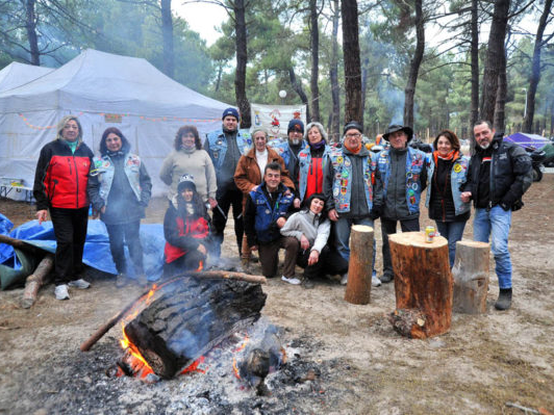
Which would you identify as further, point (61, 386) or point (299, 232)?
point (299, 232)

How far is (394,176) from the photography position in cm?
411

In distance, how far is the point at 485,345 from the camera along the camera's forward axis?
2882 mm

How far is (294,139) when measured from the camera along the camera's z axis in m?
4.63

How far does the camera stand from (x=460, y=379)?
2421 mm

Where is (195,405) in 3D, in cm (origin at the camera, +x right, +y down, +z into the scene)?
(-47, 113, 211)

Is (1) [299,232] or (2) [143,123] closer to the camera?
(1) [299,232]

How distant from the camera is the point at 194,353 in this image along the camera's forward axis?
243 centimetres

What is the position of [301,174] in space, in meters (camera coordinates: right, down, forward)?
(0.29, -0.39, 4.41)

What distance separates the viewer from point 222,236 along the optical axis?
4959 mm

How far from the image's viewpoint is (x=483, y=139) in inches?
141

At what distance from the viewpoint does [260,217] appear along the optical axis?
14.5ft

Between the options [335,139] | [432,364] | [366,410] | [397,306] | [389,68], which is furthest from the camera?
[389,68]

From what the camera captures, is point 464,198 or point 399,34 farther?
point 399,34

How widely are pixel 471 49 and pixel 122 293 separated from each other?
13.5 metres

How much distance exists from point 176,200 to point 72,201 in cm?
103

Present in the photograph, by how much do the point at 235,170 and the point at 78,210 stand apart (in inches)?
72.9

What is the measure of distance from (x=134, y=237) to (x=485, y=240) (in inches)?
150

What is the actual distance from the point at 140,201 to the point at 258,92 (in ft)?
95.6

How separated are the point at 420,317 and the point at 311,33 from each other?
14.8m

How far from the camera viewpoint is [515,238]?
622 centimetres

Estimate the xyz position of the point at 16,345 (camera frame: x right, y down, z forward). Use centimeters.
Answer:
(-199, 106, 283)

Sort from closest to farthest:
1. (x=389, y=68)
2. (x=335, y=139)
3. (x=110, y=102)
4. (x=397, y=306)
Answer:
(x=397, y=306), (x=110, y=102), (x=335, y=139), (x=389, y=68)
